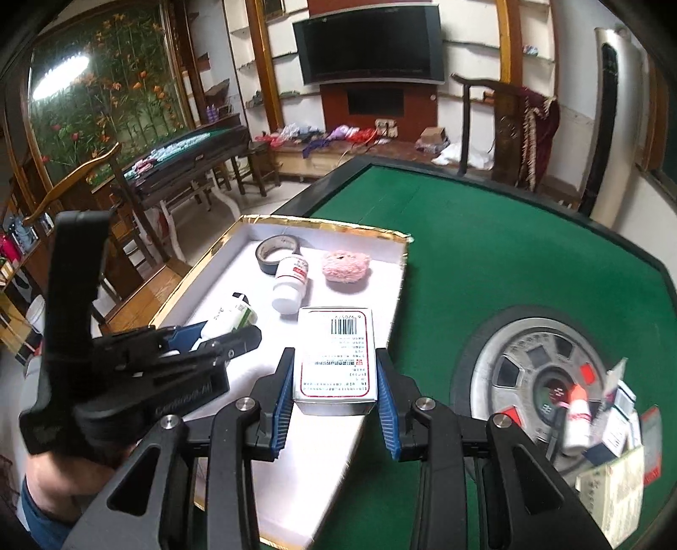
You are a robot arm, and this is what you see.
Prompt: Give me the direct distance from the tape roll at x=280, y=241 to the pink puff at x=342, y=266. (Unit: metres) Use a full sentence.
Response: Measured point to point, the tape roll at x=280, y=241 and the pink puff at x=342, y=266 are 0.110 m apart.

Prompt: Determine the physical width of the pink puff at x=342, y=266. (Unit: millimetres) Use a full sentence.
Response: The estimated width of the pink puff at x=342, y=266 is 48 mm.

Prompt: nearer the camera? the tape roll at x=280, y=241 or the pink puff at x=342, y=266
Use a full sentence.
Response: Of the tape roll at x=280, y=241 and the pink puff at x=342, y=266, the lower depth value goes to the pink puff.

